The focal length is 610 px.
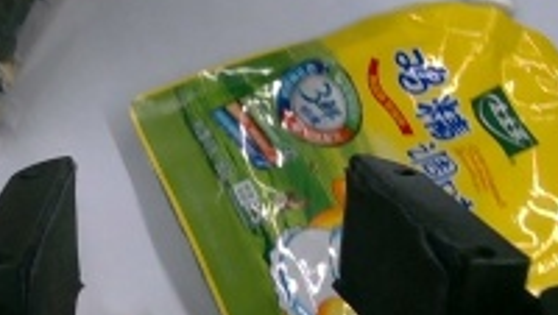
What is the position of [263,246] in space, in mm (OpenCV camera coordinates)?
(-7, 36, 245)

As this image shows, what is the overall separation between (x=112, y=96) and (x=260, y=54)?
7.2cm

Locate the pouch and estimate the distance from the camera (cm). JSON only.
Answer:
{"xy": [419, 129], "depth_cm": 29.0}

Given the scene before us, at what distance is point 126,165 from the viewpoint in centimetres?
27.0

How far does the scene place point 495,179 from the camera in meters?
0.29

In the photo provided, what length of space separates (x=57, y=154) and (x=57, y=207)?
0.637 ft

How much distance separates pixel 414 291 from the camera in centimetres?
8.4

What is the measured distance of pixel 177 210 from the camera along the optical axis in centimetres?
24.4

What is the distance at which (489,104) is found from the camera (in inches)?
12.00

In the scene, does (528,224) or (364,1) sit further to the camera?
(364,1)

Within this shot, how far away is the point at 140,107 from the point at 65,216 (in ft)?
0.58

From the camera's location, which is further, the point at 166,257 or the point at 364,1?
the point at 364,1

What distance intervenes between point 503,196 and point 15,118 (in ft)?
0.73

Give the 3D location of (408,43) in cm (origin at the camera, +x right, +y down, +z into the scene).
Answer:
(5.9, -5.4, 30.2)

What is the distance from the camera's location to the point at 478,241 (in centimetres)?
8.0

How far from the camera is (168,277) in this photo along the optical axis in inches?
10.20

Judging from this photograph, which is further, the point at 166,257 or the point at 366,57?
the point at 366,57

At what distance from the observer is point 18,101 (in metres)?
0.27
